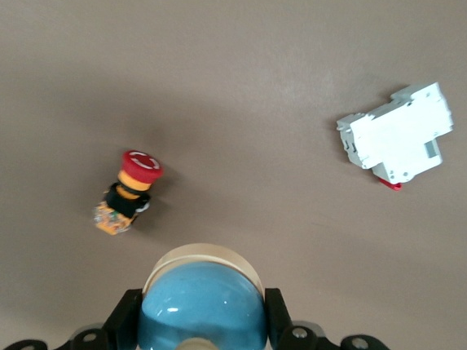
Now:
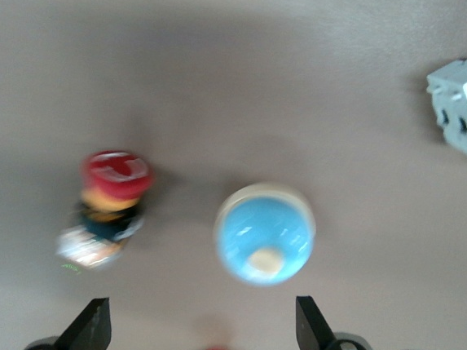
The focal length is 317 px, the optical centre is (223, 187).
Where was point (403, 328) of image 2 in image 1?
[330, 300]
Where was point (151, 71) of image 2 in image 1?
[172, 101]
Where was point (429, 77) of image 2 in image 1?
[337, 121]
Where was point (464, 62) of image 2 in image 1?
[354, 115]
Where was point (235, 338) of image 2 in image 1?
hidden
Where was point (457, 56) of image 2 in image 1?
[352, 111]
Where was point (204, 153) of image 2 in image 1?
[200, 158]
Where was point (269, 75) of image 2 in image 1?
[246, 112]
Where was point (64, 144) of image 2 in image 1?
[101, 145]
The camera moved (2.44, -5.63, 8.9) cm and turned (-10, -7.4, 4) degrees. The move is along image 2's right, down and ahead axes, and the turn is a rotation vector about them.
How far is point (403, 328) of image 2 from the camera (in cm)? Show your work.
Match in image 1: (330, 300)
Lens distortion: small
With the camera's turn undone = (330, 300) rotated by (10, 7.4, -4) degrees = (378, 236)
Shift in y = 236 - 328 = -92 px
Pixels from centre = 236 - 187 = 49 px
Depth = (focal length × move down - pixels from centre × move ahead) / shift = (317 × (-5.63) - 49 × 8.9) / (-92) = (-1784.71 - 436.1) / (-92) = -2220.81 / (-92) = 24.1 cm
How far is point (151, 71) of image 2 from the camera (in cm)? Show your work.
Match in image 1: (172, 101)
Lens distortion: small
With the camera's turn undone = (172, 101) rotated by (10, 7.4, -4) degrees = (203, 42)
Shift in x = 203 - 151 = 52 px
Pixels from centre = 203 - 223 = -20 px
Depth = (focal length × move right - pixels from centre × move ahead) / shift = (317 × 2.44 - (-20) × 8.9) / 52 = (773.48 - (-178)) / 52 = 951.48 / 52 = 18.3 cm
